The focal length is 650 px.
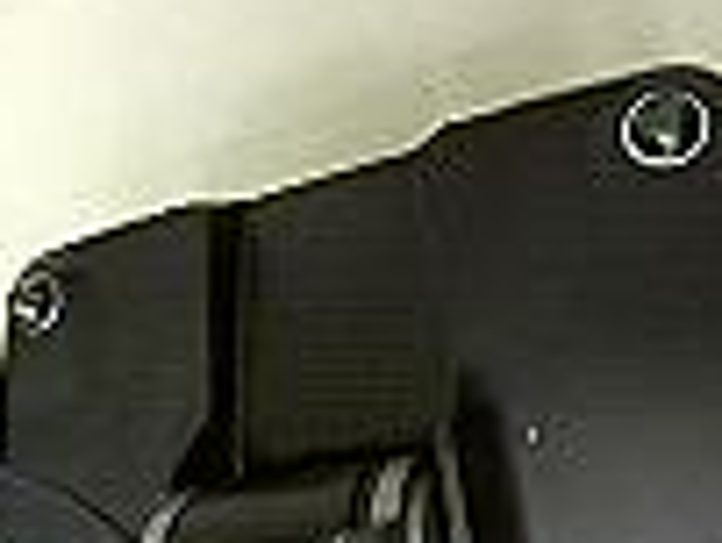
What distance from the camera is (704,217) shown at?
38.2 centimetres

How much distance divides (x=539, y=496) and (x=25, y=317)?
0.46m

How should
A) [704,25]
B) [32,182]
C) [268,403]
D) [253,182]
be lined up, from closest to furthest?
[268,403]
[704,25]
[253,182]
[32,182]

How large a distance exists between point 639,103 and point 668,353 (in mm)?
165

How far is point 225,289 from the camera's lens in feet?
1.80

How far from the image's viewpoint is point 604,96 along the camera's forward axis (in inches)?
16.67

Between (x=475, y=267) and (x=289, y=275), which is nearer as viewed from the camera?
(x=475, y=267)

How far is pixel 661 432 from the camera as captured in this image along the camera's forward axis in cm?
36.6

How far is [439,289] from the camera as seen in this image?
17.24 inches

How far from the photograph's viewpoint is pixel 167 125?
947 mm

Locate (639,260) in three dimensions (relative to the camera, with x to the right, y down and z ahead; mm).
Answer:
(176, -7, 392)

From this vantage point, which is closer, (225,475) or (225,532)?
(225,532)

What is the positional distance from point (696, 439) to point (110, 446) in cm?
43.3

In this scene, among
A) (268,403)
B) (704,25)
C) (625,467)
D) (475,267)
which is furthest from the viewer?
(704,25)

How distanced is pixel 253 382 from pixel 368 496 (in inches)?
8.11

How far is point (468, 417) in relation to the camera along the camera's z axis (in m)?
0.41

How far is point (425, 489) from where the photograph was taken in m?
0.35

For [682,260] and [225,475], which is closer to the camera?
[682,260]

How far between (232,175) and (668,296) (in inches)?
25.12

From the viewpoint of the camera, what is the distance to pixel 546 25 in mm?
746

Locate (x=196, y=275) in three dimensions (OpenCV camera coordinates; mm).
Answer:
(-131, 3, 544)

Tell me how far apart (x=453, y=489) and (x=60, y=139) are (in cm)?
88.4

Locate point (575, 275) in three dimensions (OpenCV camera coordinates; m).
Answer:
(0.139, 0.002, 0.405)
